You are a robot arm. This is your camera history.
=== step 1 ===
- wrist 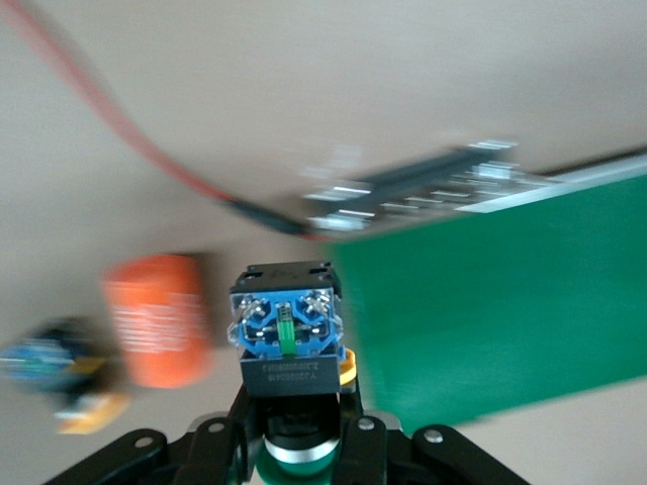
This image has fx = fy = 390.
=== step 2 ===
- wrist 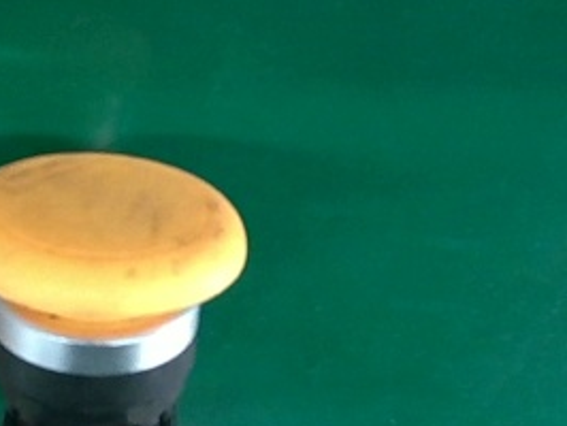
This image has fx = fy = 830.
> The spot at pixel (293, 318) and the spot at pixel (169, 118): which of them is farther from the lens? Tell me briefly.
The farther one is the spot at pixel (293, 318).
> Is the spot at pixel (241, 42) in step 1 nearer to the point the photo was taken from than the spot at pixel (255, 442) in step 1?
no
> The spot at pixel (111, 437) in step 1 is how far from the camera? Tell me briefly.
33.1 centimeters.
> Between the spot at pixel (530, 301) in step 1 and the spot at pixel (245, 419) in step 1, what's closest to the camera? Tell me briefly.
The spot at pixel (245, 419) in step 1 sits closer.
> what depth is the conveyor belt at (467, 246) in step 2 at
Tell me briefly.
Maybe 17.3 centimeters.
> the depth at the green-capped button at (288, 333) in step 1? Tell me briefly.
Approximately 12.5 centimeters.
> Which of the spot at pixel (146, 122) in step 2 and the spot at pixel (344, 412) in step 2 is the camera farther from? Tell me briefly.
The spot at pixel (344, 412) in step 2 lies farther out.
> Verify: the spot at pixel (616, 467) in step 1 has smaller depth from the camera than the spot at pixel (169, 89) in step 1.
no
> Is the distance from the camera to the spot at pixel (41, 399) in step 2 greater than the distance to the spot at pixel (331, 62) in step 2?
no
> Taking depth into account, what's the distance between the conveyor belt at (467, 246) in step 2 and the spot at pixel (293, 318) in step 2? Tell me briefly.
I get 3.7 centimeters.
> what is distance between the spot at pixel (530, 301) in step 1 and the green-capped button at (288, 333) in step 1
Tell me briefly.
It's about 17.5 centimeters.
